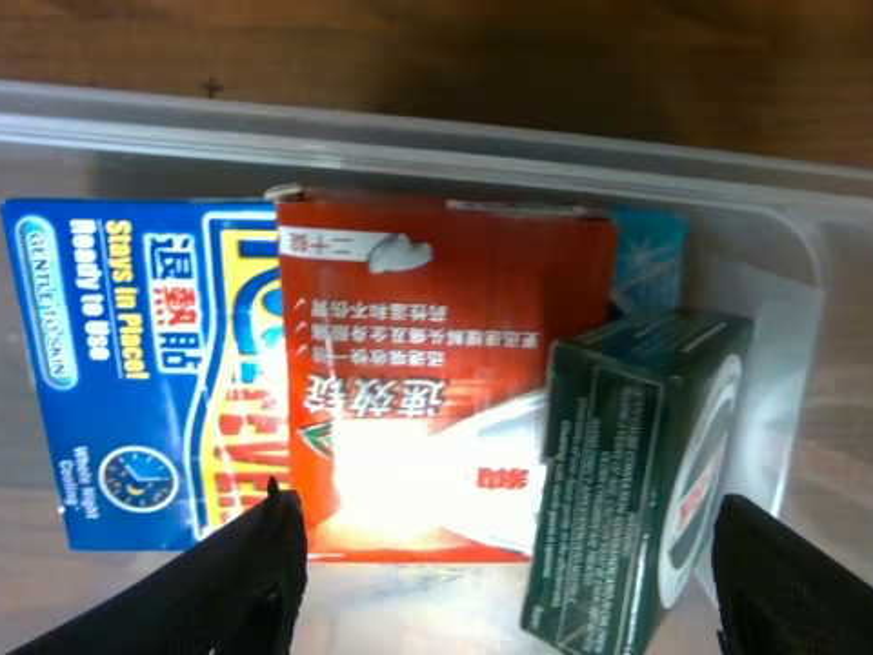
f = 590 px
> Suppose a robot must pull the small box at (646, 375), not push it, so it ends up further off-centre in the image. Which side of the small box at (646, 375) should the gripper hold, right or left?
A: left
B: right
B
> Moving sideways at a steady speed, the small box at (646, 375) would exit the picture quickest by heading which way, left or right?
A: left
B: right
B
